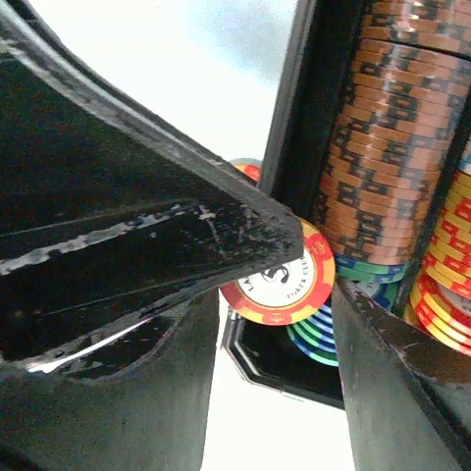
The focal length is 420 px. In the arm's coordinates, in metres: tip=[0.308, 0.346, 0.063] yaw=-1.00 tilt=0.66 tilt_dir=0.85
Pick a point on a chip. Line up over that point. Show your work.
Chip: at (280, 294)
Going straight down, the gripper lands at: (274, 285)
Error right in the picture ≈ 0.003 m
Error up in the picture ≈ 0.001 m
Picture right, in the arm's axes = (cos(yaw), sin(yaw)) = (cos(-1.00), sin(-1.00)) = (0.540, -0.841)
Picture up, in the arm's axes = (-sin(yaw), cos(yaw)) = (0.841, 0.540)
Move = error right × picture right + error up × picture up = 0.003 × (0.540, -0.841) + 0.001 × (0.841, 0.540) = (0.002, -0.002) m
Goal = tip + move = (0.308, 0.346) + (0.002, -0.002) = (0.310, 0.344) m
Length of the move = √(0.002² + (-0.002)²) = 0.003 m
Already lined up (within 0.02 m)? 0.003 < 0.02, so yes
